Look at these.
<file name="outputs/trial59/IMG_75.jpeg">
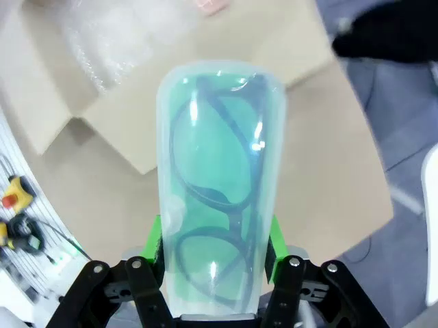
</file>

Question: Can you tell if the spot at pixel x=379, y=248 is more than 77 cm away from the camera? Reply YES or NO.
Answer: YES

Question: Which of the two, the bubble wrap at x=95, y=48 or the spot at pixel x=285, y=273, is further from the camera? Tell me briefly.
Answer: The more distant is the bubble wrap at x=95, y=48.

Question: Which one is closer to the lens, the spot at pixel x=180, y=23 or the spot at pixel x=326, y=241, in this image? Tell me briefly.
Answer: Going with the spot at pixel x=180, y=23.

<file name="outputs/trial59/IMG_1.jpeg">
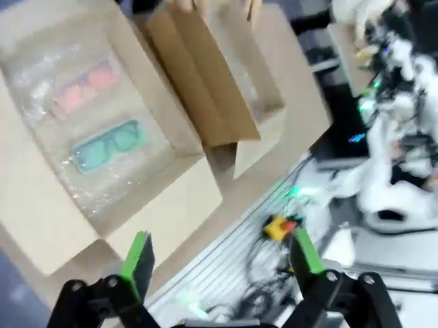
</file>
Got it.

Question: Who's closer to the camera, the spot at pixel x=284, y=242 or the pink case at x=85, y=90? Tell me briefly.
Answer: Should be the pink case at x=85, y=90.

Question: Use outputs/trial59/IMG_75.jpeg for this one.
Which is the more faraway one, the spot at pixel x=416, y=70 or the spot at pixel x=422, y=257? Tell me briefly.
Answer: The spot at pixel x=422, y=257, I'd say.

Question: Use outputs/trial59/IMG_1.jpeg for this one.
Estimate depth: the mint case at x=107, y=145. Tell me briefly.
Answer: Estimated at 43.4 cm.

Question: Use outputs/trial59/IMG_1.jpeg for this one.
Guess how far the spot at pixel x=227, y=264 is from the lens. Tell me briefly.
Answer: 79.7 cm.

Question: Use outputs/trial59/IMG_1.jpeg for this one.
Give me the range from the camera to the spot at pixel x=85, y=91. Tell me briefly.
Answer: The spot at pixel x=85, y=91 sits about 43.2 cm away.

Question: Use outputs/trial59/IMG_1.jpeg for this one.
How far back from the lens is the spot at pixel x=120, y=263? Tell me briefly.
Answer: It's roughly 46.0 cm from the lens.

